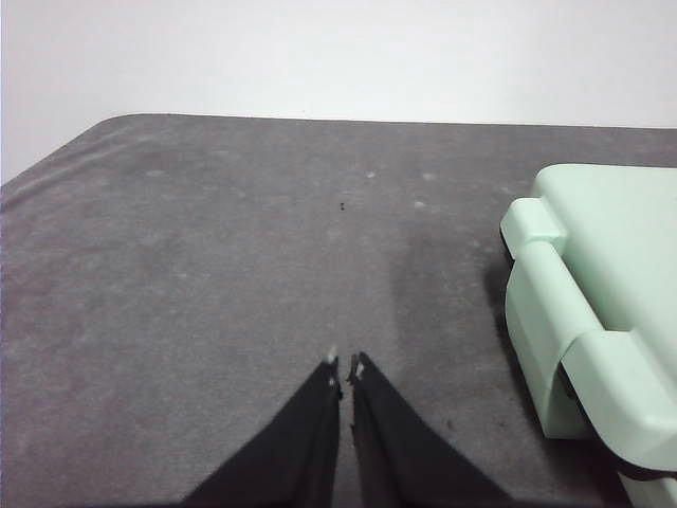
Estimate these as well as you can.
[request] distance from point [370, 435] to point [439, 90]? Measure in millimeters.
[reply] 647 millimetres
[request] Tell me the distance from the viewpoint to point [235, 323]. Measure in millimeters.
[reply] 318 millimetres
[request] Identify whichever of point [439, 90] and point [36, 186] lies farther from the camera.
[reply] point [439, 90]
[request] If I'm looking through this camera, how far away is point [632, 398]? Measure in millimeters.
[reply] 169 millimetres
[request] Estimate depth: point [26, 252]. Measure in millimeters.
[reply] 385 millimetres
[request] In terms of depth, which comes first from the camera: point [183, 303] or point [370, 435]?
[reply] point [370, 435]
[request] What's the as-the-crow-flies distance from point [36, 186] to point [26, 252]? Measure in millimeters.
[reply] 134 millimetres
